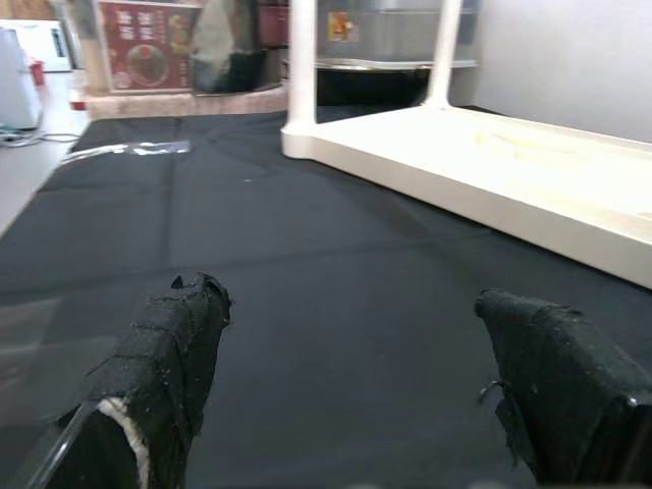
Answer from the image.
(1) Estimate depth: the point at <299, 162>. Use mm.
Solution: 554 mm.
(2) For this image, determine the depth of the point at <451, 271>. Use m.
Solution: 0.33 m.
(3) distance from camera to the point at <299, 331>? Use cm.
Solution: 26 cm.
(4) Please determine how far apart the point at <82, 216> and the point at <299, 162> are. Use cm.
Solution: 27 cm.
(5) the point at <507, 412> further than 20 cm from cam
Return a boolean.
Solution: False
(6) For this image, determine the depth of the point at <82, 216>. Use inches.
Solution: 16 in.
